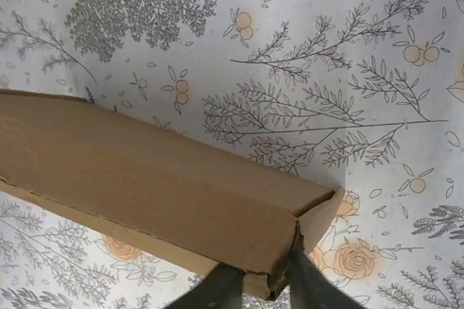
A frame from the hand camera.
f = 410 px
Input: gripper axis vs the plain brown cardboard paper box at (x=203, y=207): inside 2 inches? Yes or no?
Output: yes
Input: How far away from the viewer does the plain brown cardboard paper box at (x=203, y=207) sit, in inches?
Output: 6.0 inches.
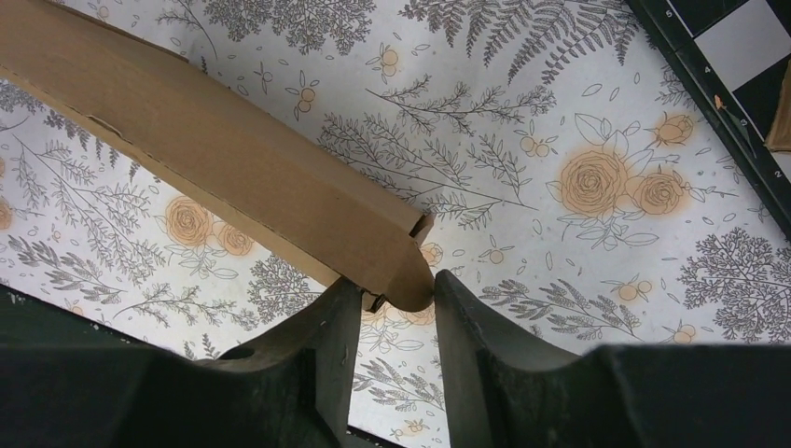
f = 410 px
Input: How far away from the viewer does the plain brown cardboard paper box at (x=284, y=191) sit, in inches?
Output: 5.8 inches.
